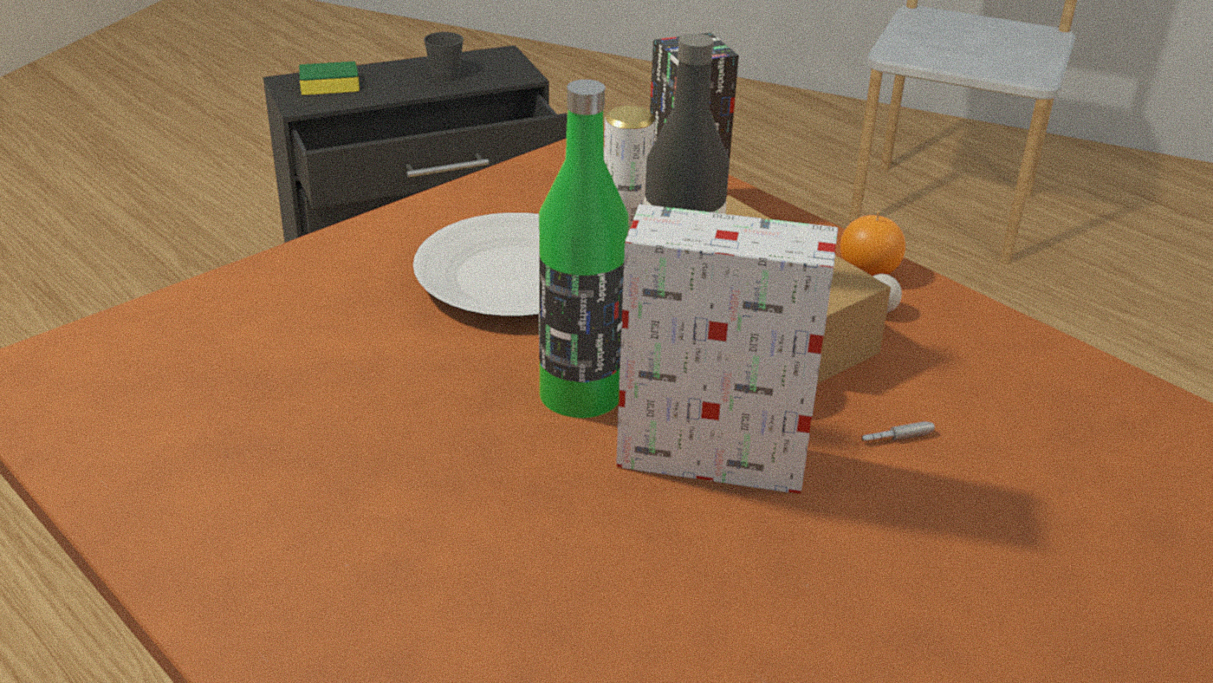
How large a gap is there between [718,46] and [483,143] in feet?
3.362

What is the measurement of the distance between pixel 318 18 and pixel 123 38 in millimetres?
634

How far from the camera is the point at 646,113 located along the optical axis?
138.6 centimetres

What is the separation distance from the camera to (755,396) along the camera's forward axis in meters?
1.036

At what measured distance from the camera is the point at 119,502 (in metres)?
1.052

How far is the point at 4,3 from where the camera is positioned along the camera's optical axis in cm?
388.7

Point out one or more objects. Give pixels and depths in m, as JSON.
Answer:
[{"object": "plug", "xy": [902, 432], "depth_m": 1.140}, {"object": "box", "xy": [722, 345], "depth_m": 1.015}]

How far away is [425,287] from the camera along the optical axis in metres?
1.296

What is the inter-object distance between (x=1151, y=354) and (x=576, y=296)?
215.0 centimetres

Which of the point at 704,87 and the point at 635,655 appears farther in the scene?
the point at 704,87

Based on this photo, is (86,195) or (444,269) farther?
(86,195)

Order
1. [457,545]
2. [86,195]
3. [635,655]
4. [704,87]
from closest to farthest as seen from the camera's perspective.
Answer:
[635,655] < [457,545] < [704,87] < [86,195]

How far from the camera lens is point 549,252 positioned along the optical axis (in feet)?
3.538

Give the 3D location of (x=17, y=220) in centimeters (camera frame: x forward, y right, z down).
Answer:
(321.1, -146.3, -30.0)

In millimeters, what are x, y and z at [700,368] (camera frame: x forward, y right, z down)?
(1031, 75, 22)

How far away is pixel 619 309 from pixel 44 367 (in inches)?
21.39

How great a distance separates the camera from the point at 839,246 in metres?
1.430

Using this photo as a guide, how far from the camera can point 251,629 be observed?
3.091 ft
